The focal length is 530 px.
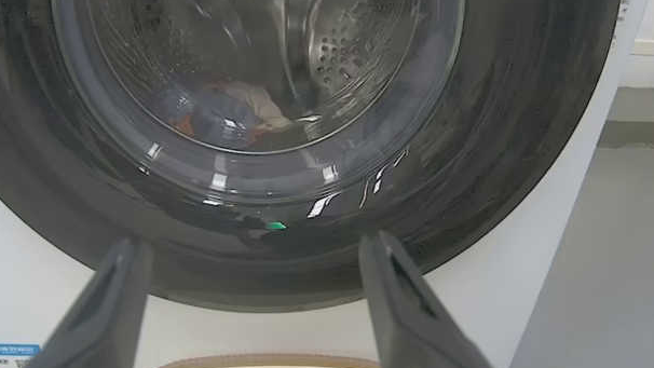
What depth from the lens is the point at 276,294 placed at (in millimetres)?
441

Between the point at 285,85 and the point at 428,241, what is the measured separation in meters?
0.167

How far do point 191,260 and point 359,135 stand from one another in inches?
6.70

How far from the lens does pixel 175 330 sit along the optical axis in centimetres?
50.5

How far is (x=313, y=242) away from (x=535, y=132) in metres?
0.184

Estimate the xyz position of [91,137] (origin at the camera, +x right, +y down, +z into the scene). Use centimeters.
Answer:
(-18.2, -3.5, 38.6)

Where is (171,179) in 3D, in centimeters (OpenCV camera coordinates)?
(-12.7, -0.3, 41.7)

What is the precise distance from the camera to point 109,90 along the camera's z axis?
1.278ft

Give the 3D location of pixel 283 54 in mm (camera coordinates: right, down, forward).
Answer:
(-34, -100, 399)

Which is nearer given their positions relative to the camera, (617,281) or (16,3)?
(16,3)

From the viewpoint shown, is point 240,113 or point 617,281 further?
point 617,281

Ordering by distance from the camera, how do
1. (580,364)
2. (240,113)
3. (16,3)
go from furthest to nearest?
(580,364)
(240,113)
(16,3)

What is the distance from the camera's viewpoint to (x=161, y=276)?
0.421 metres

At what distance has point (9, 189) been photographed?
1.213ft

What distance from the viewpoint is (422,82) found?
0.402m

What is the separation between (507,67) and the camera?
1.208ft

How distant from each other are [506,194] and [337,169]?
130 millimetres

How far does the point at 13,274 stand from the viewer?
445 millimetres

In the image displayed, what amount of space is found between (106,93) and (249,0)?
13.3 centimetres

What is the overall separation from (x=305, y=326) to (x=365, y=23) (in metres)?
0.296

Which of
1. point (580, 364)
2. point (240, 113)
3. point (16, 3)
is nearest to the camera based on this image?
point (16, 3)

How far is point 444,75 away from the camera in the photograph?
388mm

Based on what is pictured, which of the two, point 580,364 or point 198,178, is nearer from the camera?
point 198,178
